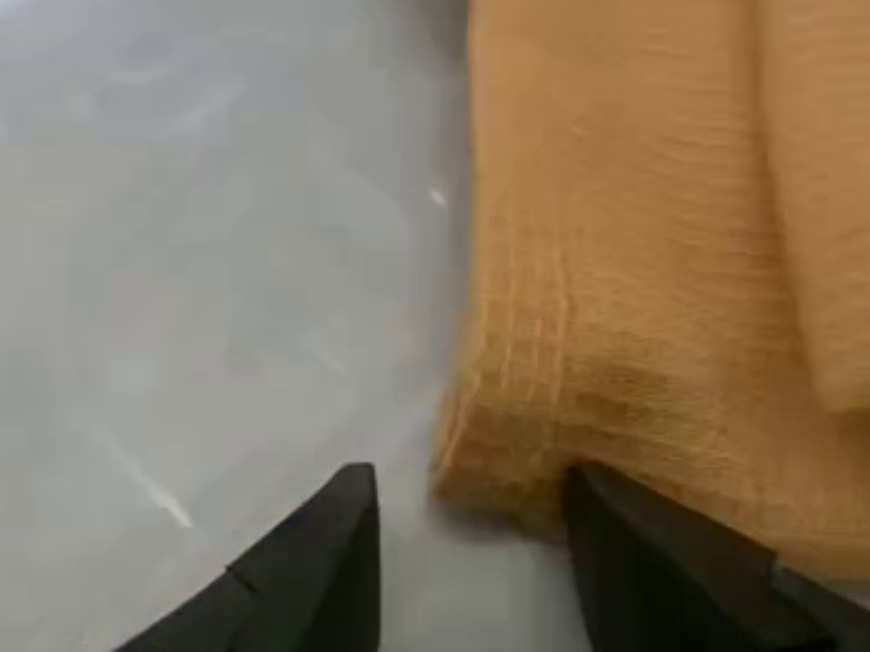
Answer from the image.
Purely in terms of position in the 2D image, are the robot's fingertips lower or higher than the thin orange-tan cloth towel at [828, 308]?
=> lower
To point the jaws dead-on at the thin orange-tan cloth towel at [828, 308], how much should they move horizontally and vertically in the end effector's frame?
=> right: 0.048 metres, up: 0.026 metres
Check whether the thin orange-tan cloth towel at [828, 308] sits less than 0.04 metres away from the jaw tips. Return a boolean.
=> false
